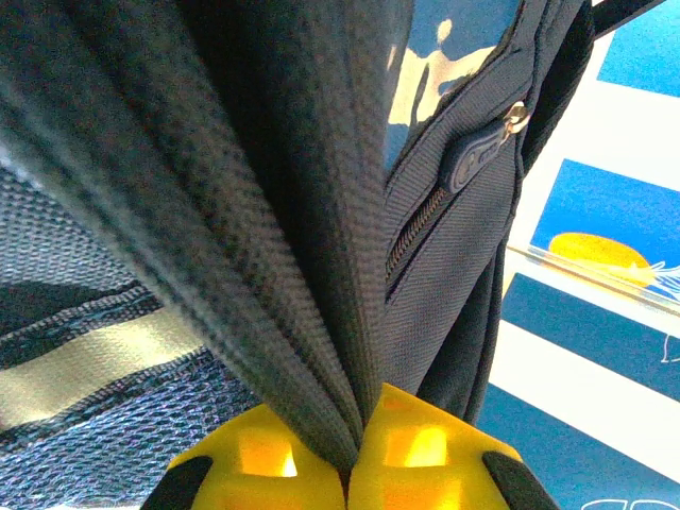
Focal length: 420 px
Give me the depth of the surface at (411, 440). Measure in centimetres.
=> roughly 7.2 centimeters
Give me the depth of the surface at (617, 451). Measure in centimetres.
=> roughly 63.8 centimeters
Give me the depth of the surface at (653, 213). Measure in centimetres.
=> roughly 53.3 centimeters
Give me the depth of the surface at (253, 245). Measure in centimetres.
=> roughly 5.8 centimeters
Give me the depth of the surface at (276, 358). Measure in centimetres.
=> roughly 6.0 centimeters
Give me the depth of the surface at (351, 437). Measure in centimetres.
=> roughly 6.7 centimeters
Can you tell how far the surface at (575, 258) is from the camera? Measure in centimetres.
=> roughly 71.3 centimeters
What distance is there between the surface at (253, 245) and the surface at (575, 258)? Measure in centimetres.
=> roughly 77.6 centimeters
